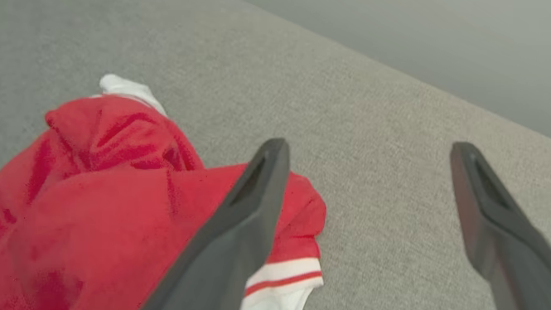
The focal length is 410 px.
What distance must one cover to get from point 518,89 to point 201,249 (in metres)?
0.549

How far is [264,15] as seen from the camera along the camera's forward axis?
43.0 cm

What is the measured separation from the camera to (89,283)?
16.7 centimetres

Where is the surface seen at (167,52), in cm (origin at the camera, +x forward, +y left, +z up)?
(36.5, 9.1, 8.9)

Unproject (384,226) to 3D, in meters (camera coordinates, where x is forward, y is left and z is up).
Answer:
(0.277, -0.075, -0.050)

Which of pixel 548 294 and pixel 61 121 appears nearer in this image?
pixel 548 294

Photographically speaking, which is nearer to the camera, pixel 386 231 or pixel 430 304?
pixel 430 304

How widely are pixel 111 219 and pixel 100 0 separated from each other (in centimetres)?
29.7

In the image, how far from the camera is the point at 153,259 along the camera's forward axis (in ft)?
0.578

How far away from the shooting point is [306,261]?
252mm

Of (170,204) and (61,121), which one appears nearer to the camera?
(170,204)

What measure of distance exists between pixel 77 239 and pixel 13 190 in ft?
0.393

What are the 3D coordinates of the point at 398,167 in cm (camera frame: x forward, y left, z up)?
(30.7, -9.4, -1.0)

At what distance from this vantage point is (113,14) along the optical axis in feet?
1.283

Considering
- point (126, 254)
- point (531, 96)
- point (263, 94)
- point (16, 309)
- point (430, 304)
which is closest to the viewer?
point (126, 254)

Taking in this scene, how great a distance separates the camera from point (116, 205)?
0.186m

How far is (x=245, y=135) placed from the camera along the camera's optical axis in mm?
315

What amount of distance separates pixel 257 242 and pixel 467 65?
52.7cm

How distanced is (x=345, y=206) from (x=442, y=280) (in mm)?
79

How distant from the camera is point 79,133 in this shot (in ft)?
0.846

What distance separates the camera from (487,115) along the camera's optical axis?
0.362 m

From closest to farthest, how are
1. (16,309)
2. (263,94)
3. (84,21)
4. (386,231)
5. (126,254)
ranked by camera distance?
(126,254) → (16,309) → (386,231) → (263,94) → (84,21)

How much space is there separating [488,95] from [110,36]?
1.542 ft
